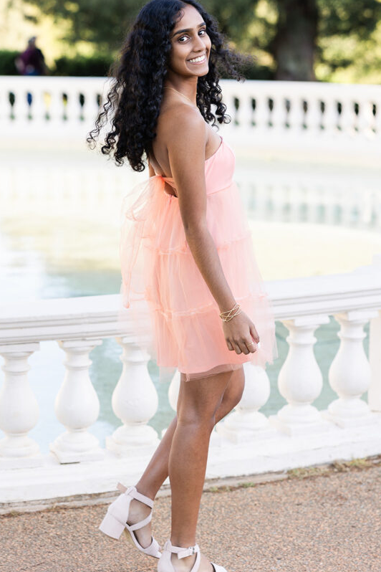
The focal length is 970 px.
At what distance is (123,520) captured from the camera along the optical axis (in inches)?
121

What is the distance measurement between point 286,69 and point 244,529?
1917cm

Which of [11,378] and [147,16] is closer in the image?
[147,16]

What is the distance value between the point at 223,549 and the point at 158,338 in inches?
30.7

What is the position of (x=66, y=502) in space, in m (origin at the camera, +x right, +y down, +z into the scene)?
(-0.46, 0.80, 3.58)

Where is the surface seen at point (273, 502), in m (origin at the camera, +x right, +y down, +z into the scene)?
(0.31, 0.81, 3.60)

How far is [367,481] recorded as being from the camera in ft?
12.5

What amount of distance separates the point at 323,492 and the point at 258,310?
1051 mm

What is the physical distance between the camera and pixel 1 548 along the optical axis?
320cm

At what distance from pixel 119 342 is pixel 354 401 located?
1100 millimetres

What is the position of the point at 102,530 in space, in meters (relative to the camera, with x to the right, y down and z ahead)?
(-0.28, 0.78, 3.10)

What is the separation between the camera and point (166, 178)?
2.88 metres

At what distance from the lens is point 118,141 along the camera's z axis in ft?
9.54

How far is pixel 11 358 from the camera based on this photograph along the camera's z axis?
353 centimetres

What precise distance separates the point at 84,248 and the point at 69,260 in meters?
0.58

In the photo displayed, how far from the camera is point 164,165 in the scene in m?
2.81

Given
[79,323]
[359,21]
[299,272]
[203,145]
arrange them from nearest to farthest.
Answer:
[203,145] → [79,323] → [299,272] → [359,21]

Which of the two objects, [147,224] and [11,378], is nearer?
[147,224]

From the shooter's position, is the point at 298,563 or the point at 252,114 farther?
the point at 252,114

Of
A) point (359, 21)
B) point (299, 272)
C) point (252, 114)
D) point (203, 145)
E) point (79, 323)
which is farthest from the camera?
point (359, 21)

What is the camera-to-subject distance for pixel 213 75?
122 inches

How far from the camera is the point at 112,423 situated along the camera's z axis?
519 centimetres

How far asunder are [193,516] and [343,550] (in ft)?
1.94
